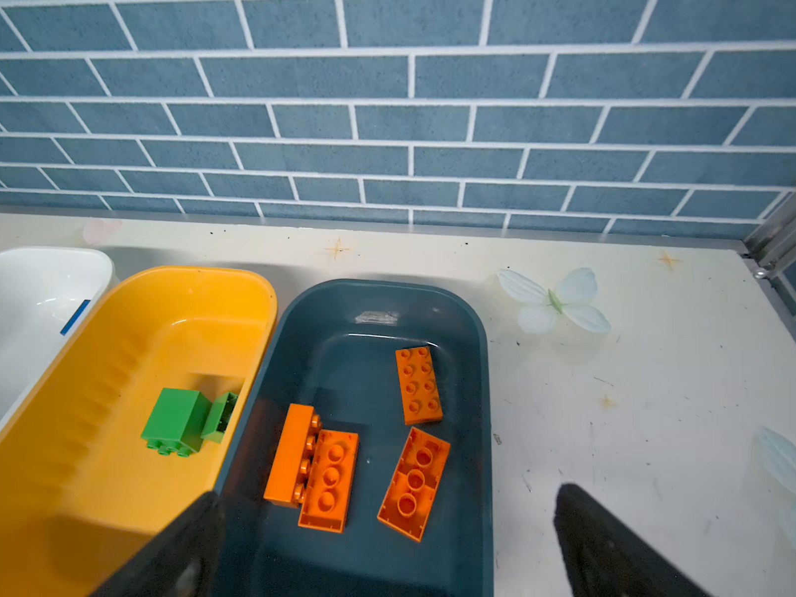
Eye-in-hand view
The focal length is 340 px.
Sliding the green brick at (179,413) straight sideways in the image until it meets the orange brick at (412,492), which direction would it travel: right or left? Right
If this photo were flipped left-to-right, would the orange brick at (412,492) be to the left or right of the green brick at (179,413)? Left
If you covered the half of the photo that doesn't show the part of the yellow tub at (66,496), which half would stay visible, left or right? Left
